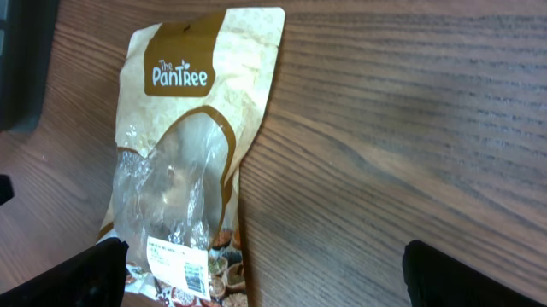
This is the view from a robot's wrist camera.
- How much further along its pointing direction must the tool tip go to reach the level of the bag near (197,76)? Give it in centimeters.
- Looks like 12.9 cm.
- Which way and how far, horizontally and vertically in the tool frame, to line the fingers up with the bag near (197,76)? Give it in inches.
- It's 2.1 in to the left and 1.5 in up.
